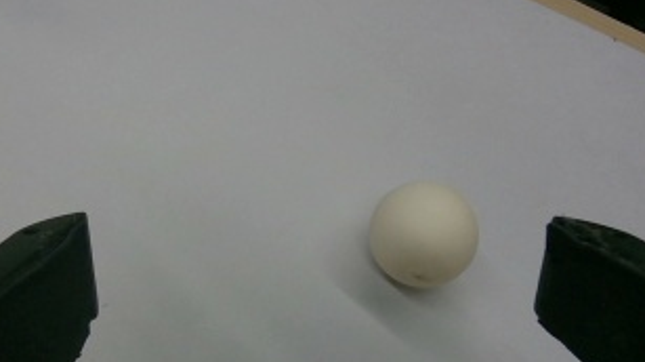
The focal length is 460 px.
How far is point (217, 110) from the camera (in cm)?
22.7
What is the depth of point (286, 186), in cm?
20.5
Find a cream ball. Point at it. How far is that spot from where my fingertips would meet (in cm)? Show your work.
Where the fingertips would meet: at (312, 228), depth ≈ 11.2 cm
Cream ball: at (423, 234), depth ≈ 16.0 cm
Ahead = object depth - fingertip depth = 16.0 - 11.2 = 4.8 cm
Right of the fingertips ≈ 4.2 cm
Down from the fingertips ≈ 0.5 cm
Straight-line distance = sqrt(ahead^2 + right^2 + down^2) = sqrt(4.8^2 + 4.2^2 + 0.5^2) = 6.4 cm
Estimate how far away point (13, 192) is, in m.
0.184
